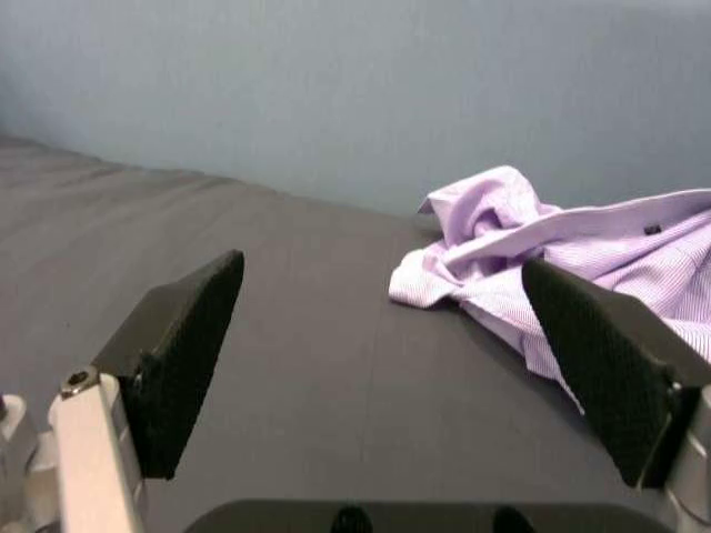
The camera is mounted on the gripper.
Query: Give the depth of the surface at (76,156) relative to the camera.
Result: roughly 76.5 cm
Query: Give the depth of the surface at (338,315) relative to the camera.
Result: roughly 42.6 cm
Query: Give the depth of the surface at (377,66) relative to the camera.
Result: roughly 66.0 cm
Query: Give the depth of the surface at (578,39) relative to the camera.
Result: roughly 59.7 cm
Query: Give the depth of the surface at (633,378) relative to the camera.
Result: roughly 8.3 cm
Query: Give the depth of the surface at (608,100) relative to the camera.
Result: roughly 62.2 cm
